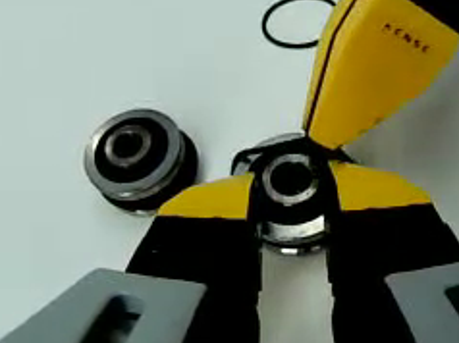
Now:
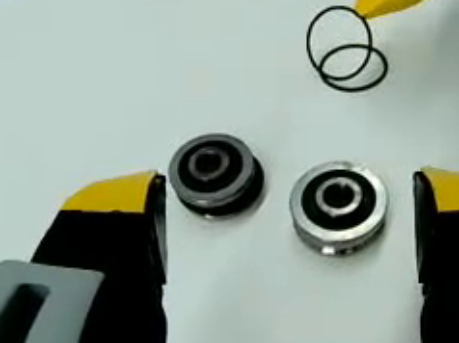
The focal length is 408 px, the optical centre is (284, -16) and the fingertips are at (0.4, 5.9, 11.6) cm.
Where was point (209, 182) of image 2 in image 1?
[129, 168]
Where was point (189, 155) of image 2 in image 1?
[107, 136]
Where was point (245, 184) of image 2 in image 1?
[173, 169]
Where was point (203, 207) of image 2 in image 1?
[128, 200]
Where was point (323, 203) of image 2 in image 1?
[272, 190]
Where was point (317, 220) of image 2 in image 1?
[270, 212]
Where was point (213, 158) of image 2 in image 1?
[133, 139]
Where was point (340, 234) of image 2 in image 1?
[298, 228]
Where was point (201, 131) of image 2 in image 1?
[127, 108]
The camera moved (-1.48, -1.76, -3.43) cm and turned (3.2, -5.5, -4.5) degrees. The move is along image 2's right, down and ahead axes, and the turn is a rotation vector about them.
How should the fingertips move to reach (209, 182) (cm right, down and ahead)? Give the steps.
In image 1: (129, 168)
Lens distortion: too large to triangulate
Estimated depth: about 16.5 cm
Right of the camera: about -3.3 cm
Down from the camera: about 8.9 cm
Offset = (right, down, depth) - fingertips = (-3.3, 8.9, 16.5) - (0.4, 5.9, 11.6) = (-3.7, 3.0, 4.9) cm
Is that point where the fingertips would close? no
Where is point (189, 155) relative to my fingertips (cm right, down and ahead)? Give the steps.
In image 1: (107, 136)
Lens distortion: too large to triangulate
Estimated depth: about 17.9 cm
Right of the camera: about -4.5 cm
Down from the camera: about 8.2 cm
Offset = (right, down, depth) - fingertips = (-4.5, 8.2, 17.9) - (0.4, 5.9, 11.6) = (-4.9, 2.3, 6.3) cm
Is that point where the fingertips would close? no
